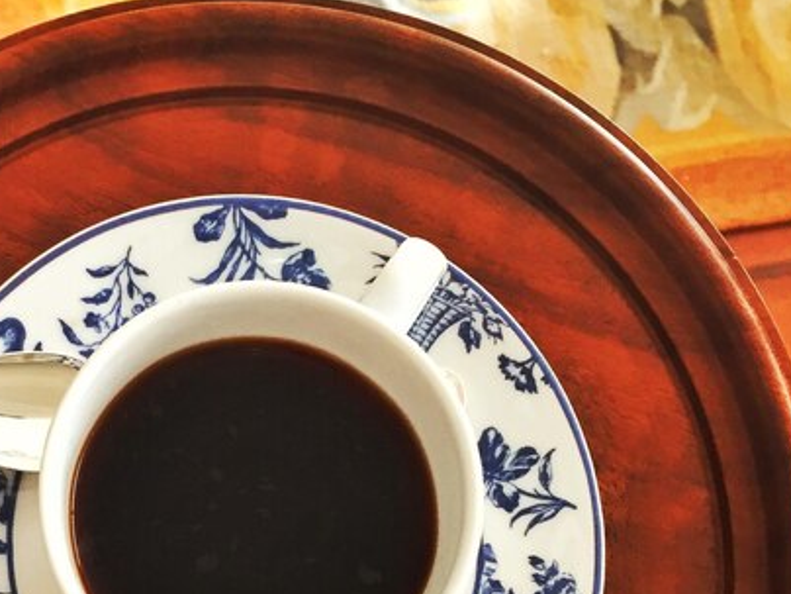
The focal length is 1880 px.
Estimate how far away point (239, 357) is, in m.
0.390
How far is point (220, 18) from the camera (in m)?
0.429
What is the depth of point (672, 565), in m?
0.414
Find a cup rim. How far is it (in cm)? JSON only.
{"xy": [67, 475], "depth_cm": 37.7}
